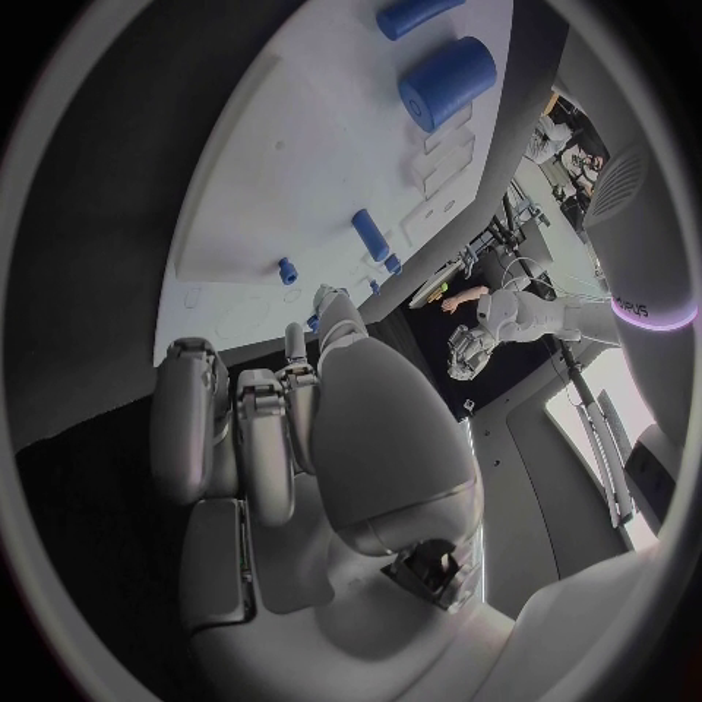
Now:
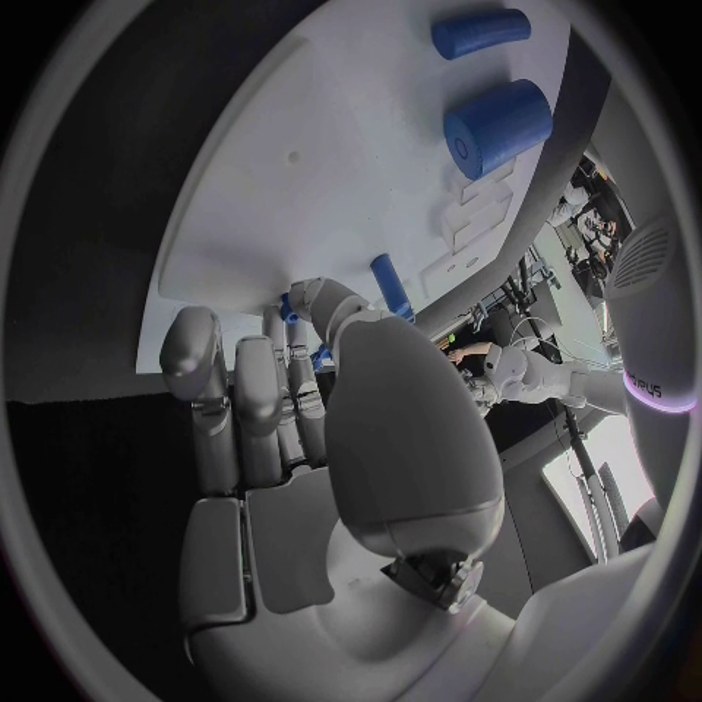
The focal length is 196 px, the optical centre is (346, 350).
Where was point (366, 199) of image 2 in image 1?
[340, 166]
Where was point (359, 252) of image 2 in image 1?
[340, 211]
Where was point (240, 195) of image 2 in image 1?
[240, 183]
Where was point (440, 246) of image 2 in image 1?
[415, 194]
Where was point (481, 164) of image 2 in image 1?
[432, 118]
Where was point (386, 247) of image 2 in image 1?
[364, 203]
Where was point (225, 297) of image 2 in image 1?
[232, 272]
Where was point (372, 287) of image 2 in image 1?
[356, 243]
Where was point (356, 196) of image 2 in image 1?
[331, 166]
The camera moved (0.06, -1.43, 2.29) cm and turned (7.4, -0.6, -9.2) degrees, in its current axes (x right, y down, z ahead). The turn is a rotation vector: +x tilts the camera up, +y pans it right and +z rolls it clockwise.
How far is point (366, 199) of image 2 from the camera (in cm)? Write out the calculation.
In image 1: (340, 166)
Lens distortion: too large to triangulate
Depth by eye ≈ 9.8 cm
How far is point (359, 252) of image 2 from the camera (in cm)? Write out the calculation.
In image 1: (340, 211)
Lens distortion: too large to triangulate
Depth by eye ≈ 13.2 cm
